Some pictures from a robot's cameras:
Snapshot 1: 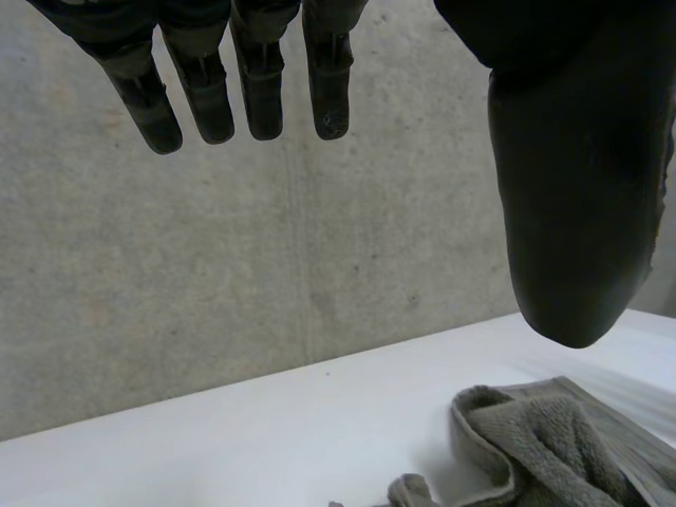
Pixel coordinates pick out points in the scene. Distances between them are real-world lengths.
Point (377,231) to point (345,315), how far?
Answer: I get 15.8 cm.
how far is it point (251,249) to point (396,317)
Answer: About 29.9 cm, straight-line.
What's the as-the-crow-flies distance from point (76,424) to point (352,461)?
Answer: I'd say 39.1 cm.
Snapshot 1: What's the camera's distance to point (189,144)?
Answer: It's roughly 59.9 cm from the lens.
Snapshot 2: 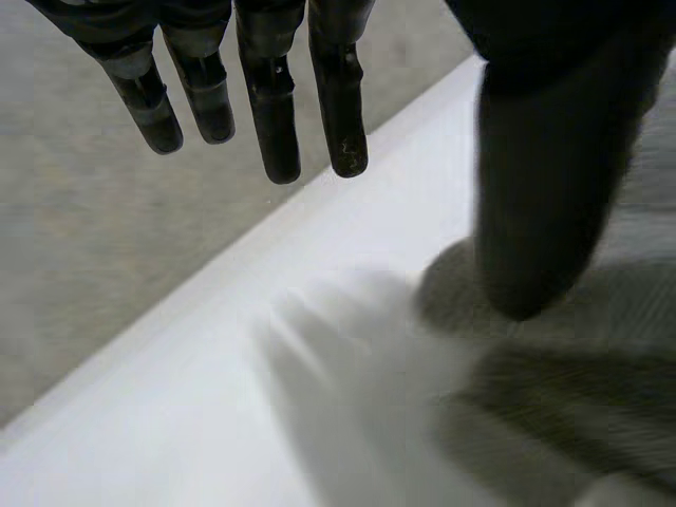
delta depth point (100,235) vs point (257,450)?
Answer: My estimate is 27.6 cm.
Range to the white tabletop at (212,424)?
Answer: 27.1 cm.
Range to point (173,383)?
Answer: Its depth is about 33.5 cm.
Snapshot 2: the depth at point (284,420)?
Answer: About 24.2 cm.
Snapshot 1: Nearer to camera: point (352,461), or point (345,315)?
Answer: Going with point (352,461).
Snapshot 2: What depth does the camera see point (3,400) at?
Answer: 49.6 cm or so.
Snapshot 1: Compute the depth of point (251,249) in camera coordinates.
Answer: 65.2 cm, roughly.
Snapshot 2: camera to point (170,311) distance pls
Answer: Close to 48.4 cm.
